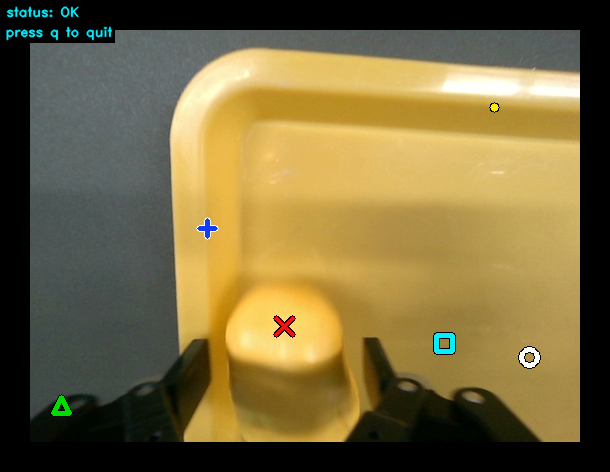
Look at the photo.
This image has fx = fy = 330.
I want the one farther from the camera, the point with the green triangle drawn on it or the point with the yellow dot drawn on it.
The point with the yellow dot drawn on it
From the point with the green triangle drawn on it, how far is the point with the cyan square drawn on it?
18.4 cm
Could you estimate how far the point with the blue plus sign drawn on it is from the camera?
14.6 cm
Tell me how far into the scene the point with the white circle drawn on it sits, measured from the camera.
20.2 cm
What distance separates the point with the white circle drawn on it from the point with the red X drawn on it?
16.2 cm
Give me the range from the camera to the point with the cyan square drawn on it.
19.7 cm
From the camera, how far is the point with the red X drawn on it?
14.0 cm
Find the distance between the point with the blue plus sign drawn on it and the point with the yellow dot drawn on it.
14.3 cm
